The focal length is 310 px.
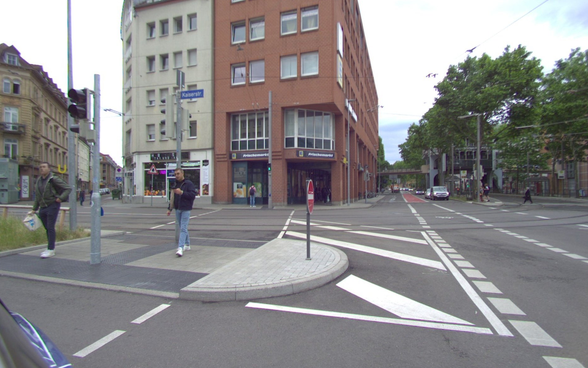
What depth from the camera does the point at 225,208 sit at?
75.7 ft

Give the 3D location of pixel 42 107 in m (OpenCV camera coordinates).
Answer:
(-34.82, -10.28, 42.60)

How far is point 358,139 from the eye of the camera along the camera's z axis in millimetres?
37213

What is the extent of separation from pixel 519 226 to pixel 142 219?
51.5 ft

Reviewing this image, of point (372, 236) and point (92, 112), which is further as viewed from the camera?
point (372, 236)

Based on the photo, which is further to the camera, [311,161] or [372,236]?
[311,161]

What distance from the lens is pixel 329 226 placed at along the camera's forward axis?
11672mm

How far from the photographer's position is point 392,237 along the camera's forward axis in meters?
8.68

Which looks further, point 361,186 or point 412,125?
point 412,125

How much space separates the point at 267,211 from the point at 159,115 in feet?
46.2

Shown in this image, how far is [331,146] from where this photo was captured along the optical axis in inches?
993

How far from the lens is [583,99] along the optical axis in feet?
122

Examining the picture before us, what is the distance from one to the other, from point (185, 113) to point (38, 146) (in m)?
44.7

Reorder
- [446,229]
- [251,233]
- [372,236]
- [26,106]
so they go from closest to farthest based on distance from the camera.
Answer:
[372,236]
[251,233]
[446,229]
[26,106]

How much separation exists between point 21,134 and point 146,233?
125 feet

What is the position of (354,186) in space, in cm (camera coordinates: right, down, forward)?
(705, 32, 3670)

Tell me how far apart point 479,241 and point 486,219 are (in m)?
7.05

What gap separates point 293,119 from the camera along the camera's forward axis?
2405 cm

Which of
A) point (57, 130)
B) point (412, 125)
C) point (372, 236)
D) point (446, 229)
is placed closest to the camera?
point (372, 236)

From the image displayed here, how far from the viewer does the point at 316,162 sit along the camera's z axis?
26.6 m

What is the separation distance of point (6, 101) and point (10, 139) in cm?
422

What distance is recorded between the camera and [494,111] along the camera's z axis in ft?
104

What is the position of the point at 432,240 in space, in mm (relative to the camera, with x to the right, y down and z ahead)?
(3568, 1424, 8162)
